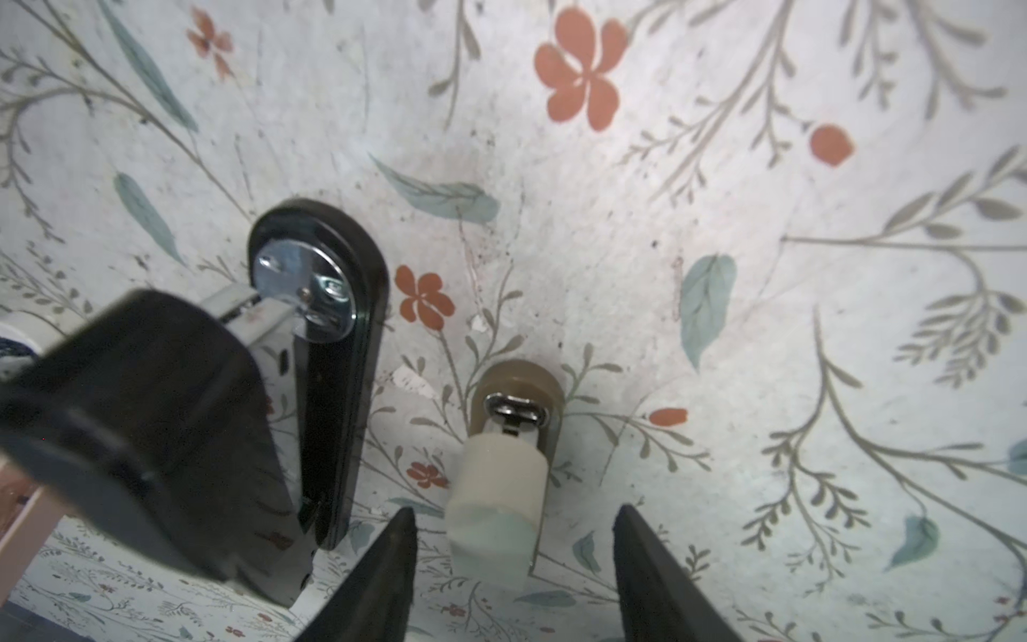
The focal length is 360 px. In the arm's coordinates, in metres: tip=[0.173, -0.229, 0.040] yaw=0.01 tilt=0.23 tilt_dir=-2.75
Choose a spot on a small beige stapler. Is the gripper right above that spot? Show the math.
Small beige stapler: at (500, 501)
Spot straight below the gripper: (511, 529)
Gap right in the picture: about -0.001 m
Gap up in the picture: about 0.022 m
Picture right, in the arm's axes = (cos(yaw), sin(yaw)) = (cos(0.01), sin(0.01)) = (1.000, 0.010)
Picture up, in the arm's axes = (-sin(yaw), cos(yaw)) = (-0.010, 1.000)
Move = gap right * picture right + gap up * picture up = -0.001 * (1.000, 0.010) + 0.022 * (-0.010, 1.000) = (-0.001, 0.022) m
Goal = tip + move = (0.173, -0.229) + (-0.001, 0.022) = (0.172, -0.207) m
Length of the move = sqrt((-0.001)^2 + 0.022^2) = 0.022 m
Lined up (within 0.02 m)? 0.022 >= 0.02, so no
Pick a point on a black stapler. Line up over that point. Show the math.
Black stapler: at (328, 361)
Spot straight below the gripper: (511, 529)
Gap right in the picture: about -0.061 m
Gap up in the picture: about 0.026 m
Picture right, in the arm's axes = (cos(yaw), sin(yaw)) = (cos(0.01), sin(0.01)) = (1.000, 0.010)
Picture up, in the arm's axes = (-sin(yaw), cos(yaw)) = (-0.010, 1.000)
Move = gap right * picture right + gap up * picture up = -0.061 * (1.000, 0.010) + 0.026 * (-0.010, 1.000) = (-0.061, 0.025) m
Goal = tip + move = (0.173, -0.229) + (-0.061, 0.025) = (0.112, -0.204) m
Length of the move = sqrt((-0.061)^2 + 0.025^2) = 0.066 m
Already lined up (within 0.02 m)? 0.066 >= 0.02, so no
